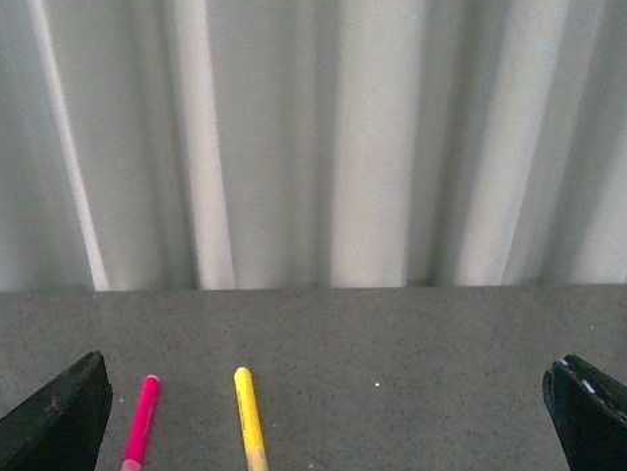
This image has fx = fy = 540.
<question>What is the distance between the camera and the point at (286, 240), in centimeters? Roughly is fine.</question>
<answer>66 centimeters, roughly.</answer>
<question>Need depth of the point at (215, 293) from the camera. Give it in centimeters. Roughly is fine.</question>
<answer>65 centimeters, roughly.</answer>
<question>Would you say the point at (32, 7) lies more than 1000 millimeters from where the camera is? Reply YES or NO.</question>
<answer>NO.</answer>
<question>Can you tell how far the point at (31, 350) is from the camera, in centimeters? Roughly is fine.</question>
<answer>I'd say 54 centimeters.</answer>
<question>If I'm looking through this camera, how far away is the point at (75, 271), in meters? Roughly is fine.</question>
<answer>It's roughly 0.68 meters from the lens.</answer>
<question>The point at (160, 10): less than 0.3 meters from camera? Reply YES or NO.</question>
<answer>NO.</answer>
